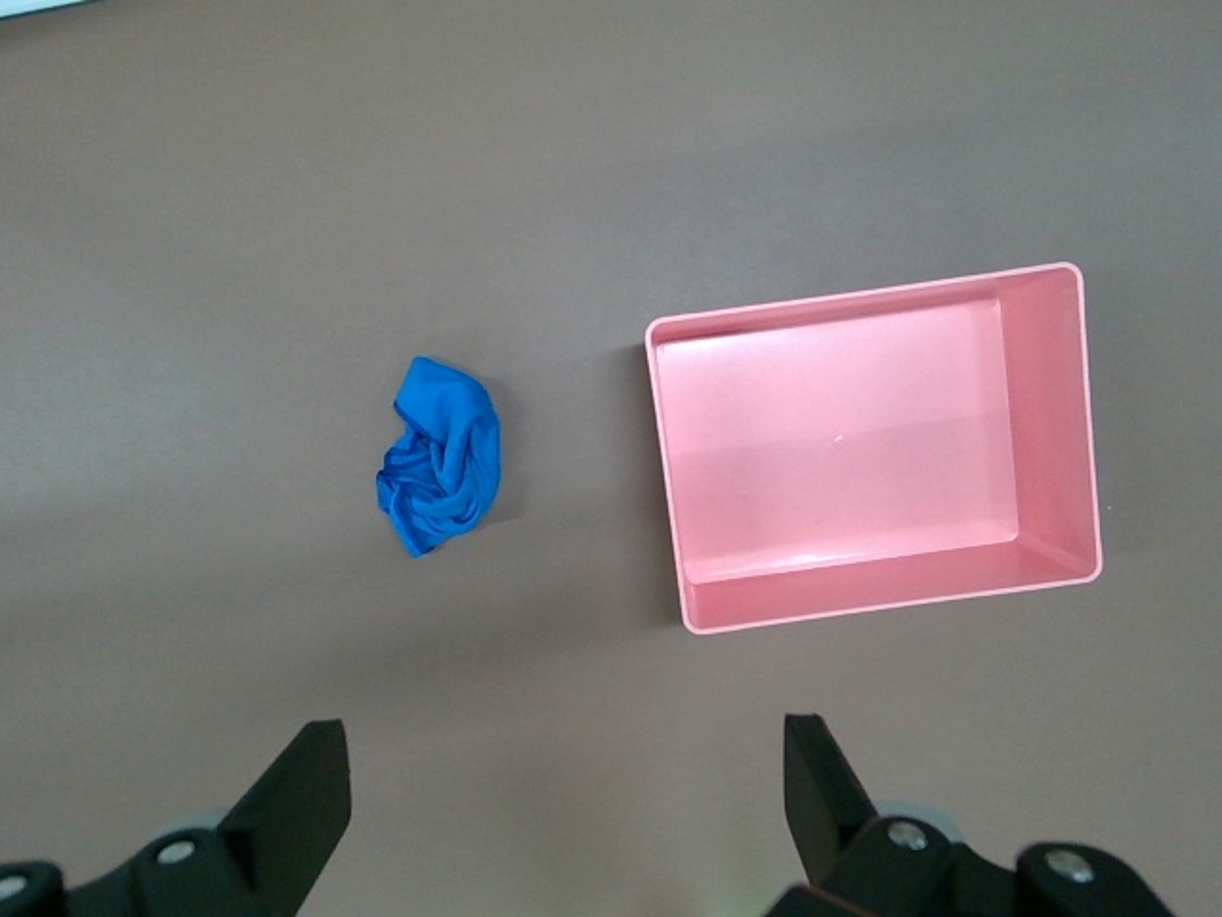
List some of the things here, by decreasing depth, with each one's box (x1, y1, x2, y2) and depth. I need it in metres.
1. pink plastic bin: [647, 264, 1102, 634], 0.640 m
2. blue cloth: [376, 355, 500, 558], 0.616 m

